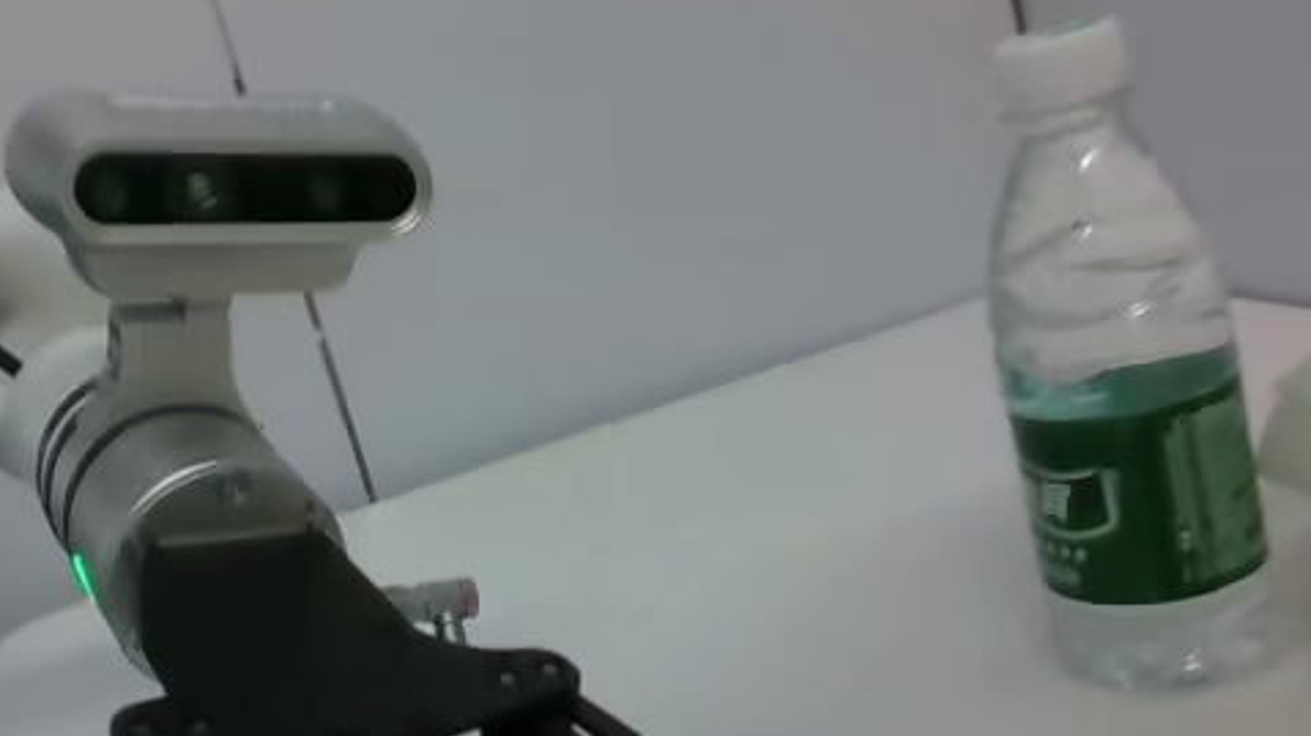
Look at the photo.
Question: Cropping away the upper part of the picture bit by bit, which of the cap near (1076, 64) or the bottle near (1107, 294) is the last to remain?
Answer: the bottle

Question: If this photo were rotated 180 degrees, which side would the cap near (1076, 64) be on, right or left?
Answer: left

